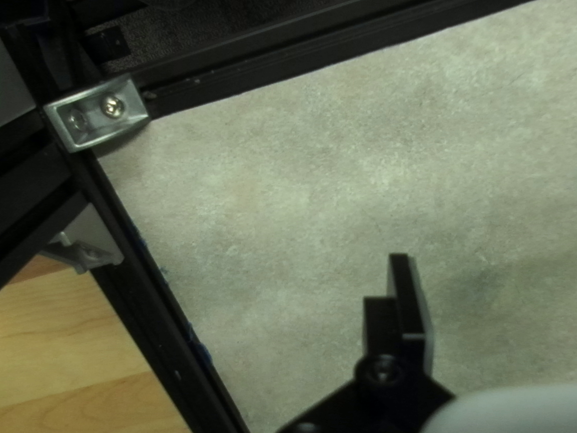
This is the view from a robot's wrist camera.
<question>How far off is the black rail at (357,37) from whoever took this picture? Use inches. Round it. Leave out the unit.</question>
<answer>8</answer>
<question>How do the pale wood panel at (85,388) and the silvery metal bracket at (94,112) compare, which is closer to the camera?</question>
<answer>silvery metal bracket</answer>
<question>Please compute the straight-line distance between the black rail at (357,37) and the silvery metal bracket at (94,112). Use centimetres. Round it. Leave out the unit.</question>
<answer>11</answer>
